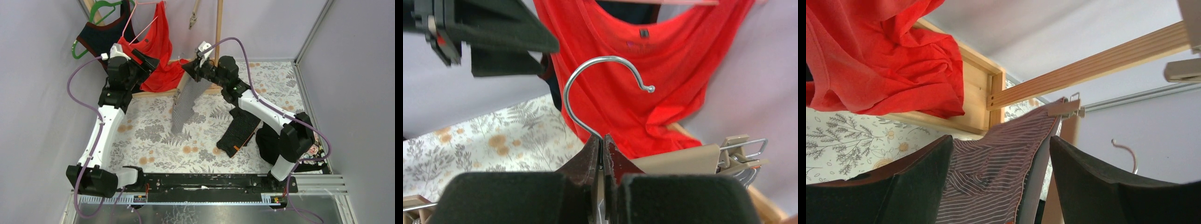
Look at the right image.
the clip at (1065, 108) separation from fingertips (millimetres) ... 187
